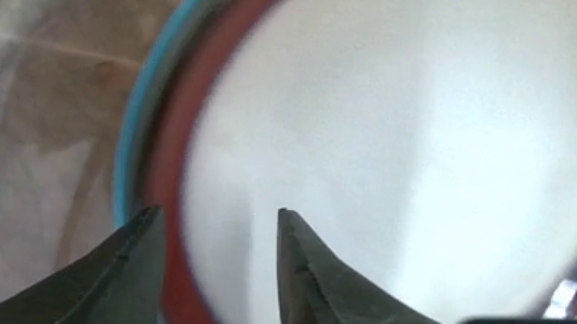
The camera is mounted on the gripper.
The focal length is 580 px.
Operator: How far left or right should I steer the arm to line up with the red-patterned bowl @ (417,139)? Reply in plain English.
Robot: The horizontal offset in the image from the tool tip to the red-patterned bowl @ (417,139) is 6.6 centimetres right.
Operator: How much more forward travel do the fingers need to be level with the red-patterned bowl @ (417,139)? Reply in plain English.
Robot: Counting only the direction the gripper points, the red-patterned bowl @ (417,139) is ahead of the jaw tips by 4.7 centimetres.
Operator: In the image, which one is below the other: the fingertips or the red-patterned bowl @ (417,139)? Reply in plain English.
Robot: The fingertips appear below the red-patterned bowl @ (417,139) in the image.
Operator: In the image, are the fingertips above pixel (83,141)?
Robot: No.
